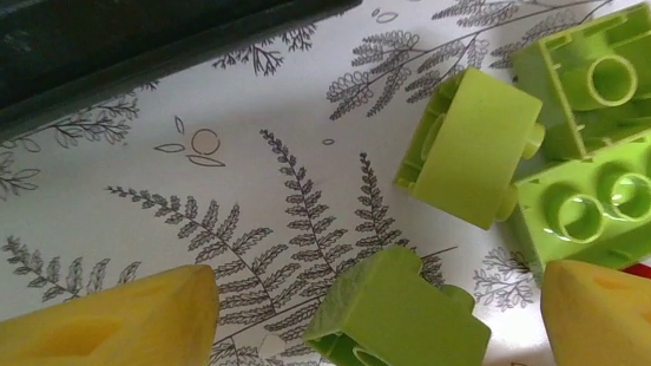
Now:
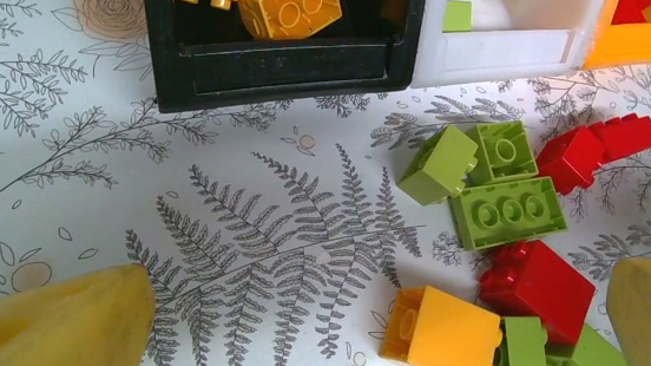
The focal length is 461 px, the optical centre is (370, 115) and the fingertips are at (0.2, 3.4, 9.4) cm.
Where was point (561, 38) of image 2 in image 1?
out of view
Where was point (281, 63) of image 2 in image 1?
[23, 44]
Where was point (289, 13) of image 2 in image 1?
out of view
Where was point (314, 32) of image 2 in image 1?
out of view
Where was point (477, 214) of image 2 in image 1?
[555, 217]
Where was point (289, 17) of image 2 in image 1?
out of view
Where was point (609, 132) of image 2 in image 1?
out of view
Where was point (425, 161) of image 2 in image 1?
[430, 148]
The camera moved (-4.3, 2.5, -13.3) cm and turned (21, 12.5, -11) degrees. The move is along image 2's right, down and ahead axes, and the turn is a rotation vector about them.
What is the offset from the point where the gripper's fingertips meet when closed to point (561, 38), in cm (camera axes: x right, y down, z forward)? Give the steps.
Match in image 1: out of view, so can't triangulate
Depth by eye ≈ 27.2 cm
Right of the camera = (x - centre x) · depth / focal length = (561 - 370) · 27.2 / 461 = 11.3 cm
Down from the camera = (y - centre y) · depth / focal length = (38 - 115) · 27.2 / 461 = -4.5 cm
From the fingertips = (right, down, depth) - fingertips = (11.3, -4.5, 27.2) - (0.2, 3.4, 9.4) = (11.1, -7.9, 17.8) cm
Would closing now pinch that exact spot? no
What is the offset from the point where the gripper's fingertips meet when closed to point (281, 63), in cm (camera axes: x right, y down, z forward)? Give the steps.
Match in image 1: (23, 44)
Lens distortion: small
Without the rotation = (23, 44) rotated by (-21, -12.5, 11) degrees = (-151, 128)
Shift in x = -151 - 281 = -432 px
Pixels from centre = -151 - 370 = -521 px
Depth = (focal length · move right - pixels from centre · move ahead) / shift = (461 · (-4.3) - (-521) · (-13.3)) / (-432) = (-1982.3 - 6929.3) / (-432) = -8911.6 / (-432) = 20.6 cm
Right of the camera = (x - centre x) · depth / focal length = (281 - 370) · 20.6 / 461 = -4.0 cm
Down from the camera = (y - centre y) · depth / focal length = (63 - 115) · 20.6 / 461 = -2.3 cm
From the fingertips = (right, down, depth) - fingertips = (-4.0, -2.3, 20.6) - (0.2, 3.4, 9.4) = (-4.2, -5.7, 11.2) cm
Would closing now pinch that exact spot? no
